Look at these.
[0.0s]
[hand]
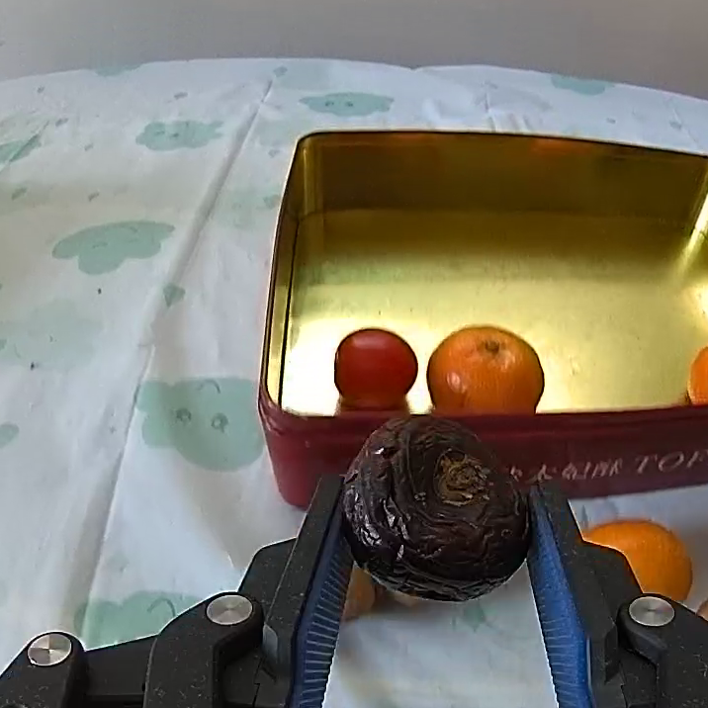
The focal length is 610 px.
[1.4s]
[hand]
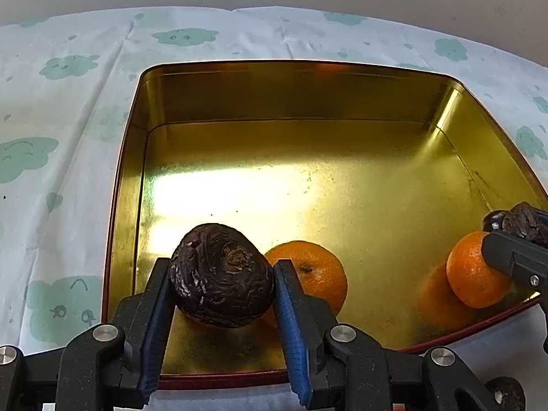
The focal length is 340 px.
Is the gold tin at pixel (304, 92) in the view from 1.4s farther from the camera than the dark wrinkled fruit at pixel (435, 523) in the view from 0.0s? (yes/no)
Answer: yes
